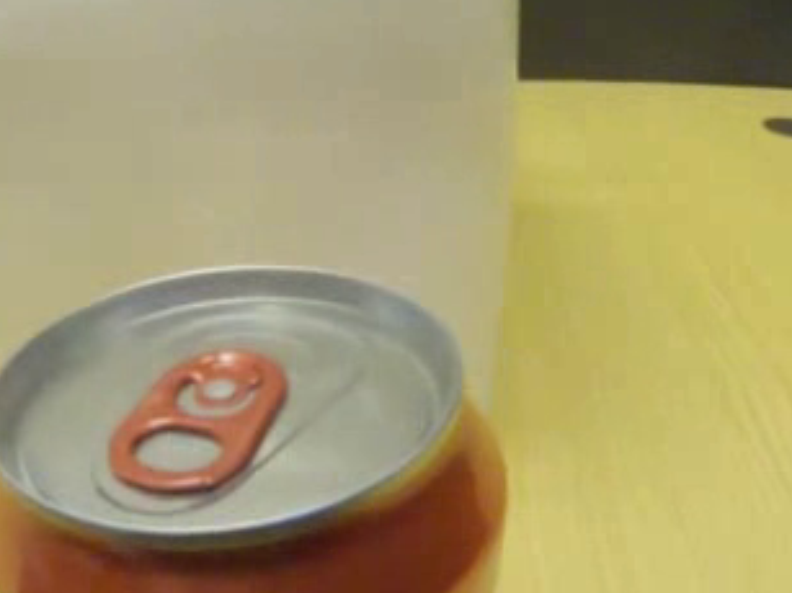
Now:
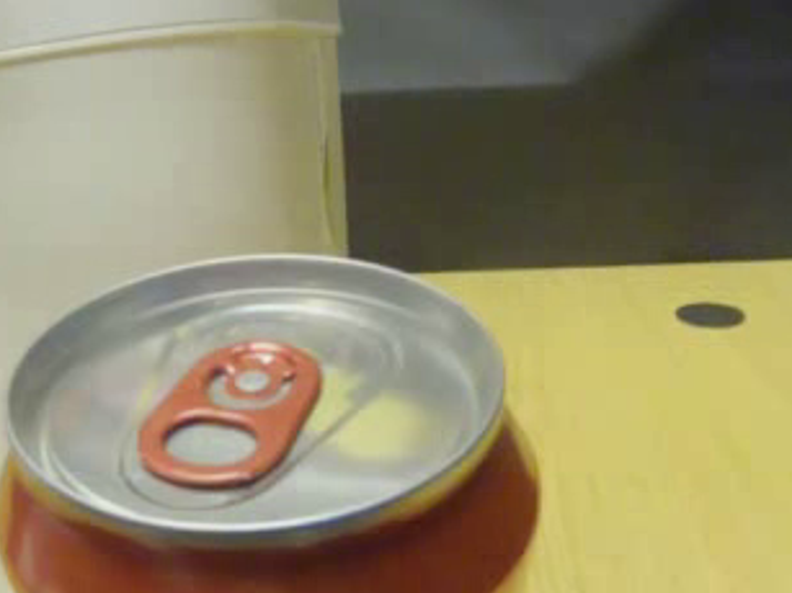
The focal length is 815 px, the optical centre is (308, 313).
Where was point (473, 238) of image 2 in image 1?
[558, 39]
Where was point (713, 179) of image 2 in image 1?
[788, 5]
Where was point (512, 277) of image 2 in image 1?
[595, 82]
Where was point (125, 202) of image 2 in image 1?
out of view
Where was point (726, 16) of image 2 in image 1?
out of view
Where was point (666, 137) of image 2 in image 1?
out of view
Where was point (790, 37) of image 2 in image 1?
out of view
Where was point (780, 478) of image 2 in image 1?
out of view
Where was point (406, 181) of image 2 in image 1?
out of view
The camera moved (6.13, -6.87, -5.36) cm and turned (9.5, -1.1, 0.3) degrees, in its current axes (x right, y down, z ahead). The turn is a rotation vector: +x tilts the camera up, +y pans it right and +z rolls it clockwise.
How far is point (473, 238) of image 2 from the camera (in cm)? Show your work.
Same point in image 1: (558, 39)
Lens distortion: too large to triangulate
Estimated depth ≈ 72.3 cm
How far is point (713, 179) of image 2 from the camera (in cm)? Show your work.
Same point in image 1: (788, 5)
Lens distortion: too large to triangulate
Estimated depth ≈ 64.9 cm
